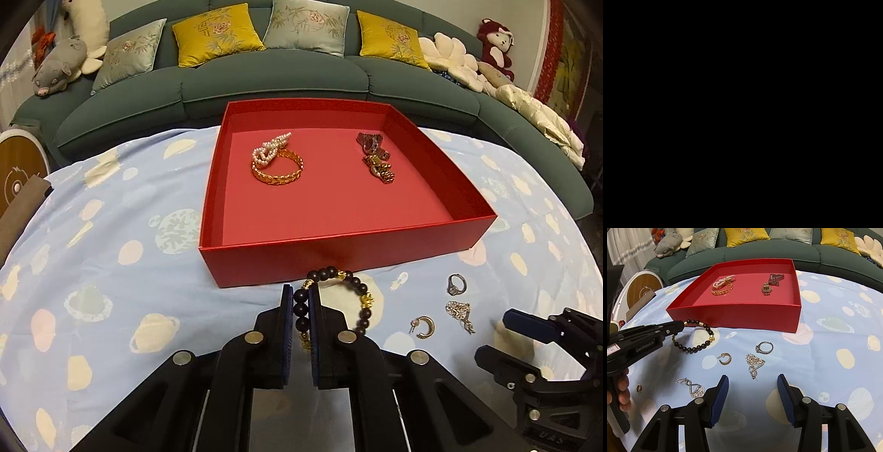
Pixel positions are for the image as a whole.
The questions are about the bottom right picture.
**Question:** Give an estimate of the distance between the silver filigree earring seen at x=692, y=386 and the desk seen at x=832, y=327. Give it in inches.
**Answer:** About 9.2 in.

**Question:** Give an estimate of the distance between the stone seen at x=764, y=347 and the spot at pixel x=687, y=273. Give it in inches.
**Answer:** About 44.2 in.

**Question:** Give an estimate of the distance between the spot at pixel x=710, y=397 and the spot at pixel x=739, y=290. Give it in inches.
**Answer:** About 10.0 in.

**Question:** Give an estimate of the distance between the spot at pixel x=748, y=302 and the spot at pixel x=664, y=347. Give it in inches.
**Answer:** About 7.8 in.

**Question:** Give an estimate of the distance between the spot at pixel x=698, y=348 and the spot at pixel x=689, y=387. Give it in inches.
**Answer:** About 2.5 in.

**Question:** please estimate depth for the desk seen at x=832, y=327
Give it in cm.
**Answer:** 16.5 cm from the camera.

